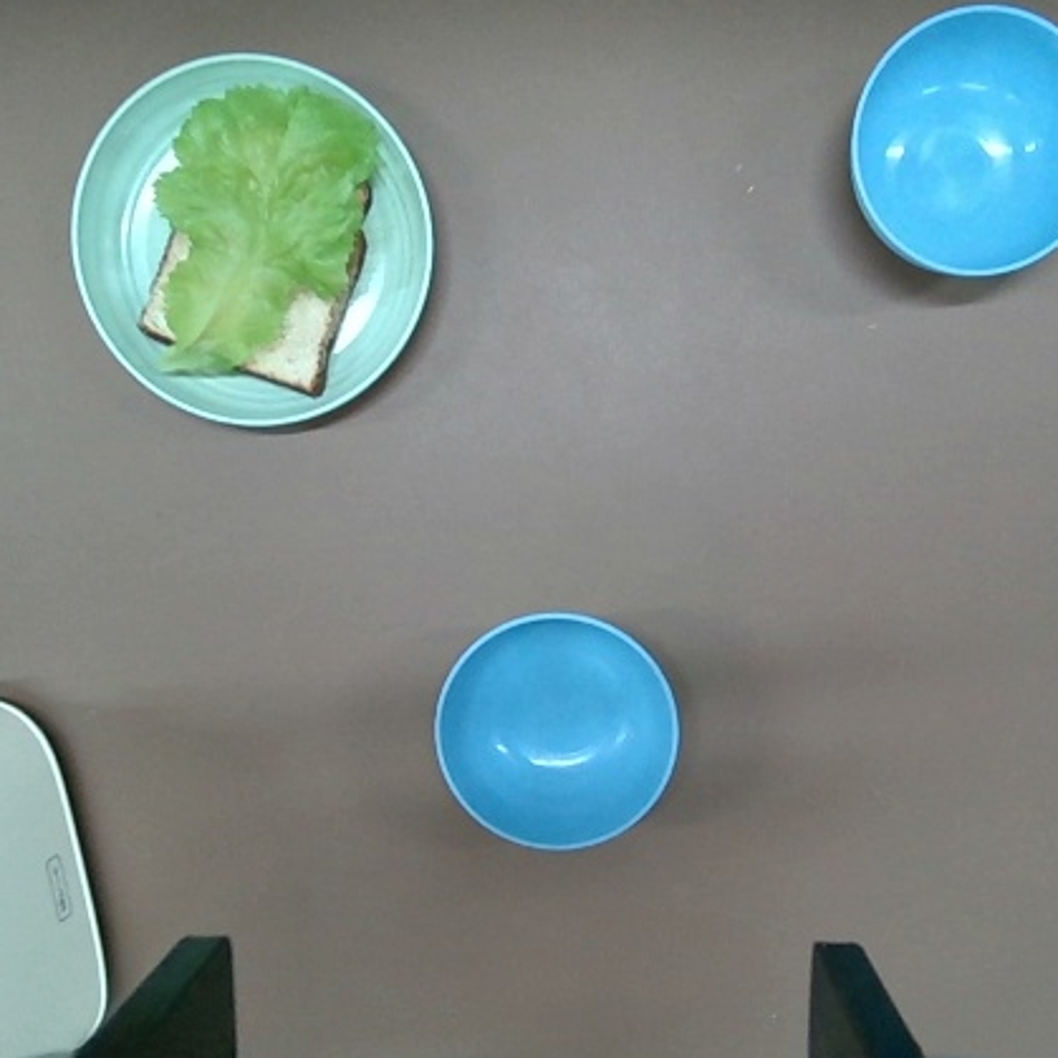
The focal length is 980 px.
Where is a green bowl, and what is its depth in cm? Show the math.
Position in the image: (117, 228)
Edge pixels: (252, 54), (252, 425)
Span in the image = 425 - 54 = 371 px
Actual span ≈ 19.9 cm
Distance = focal length · actual span / span in the image = 980 · 19.9 / 371 = 52.6 cm
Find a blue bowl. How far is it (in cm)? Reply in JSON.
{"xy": [980, 130], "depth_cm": 53.5}
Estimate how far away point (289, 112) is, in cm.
52.6
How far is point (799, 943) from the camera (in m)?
0.610
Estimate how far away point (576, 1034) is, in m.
0.620
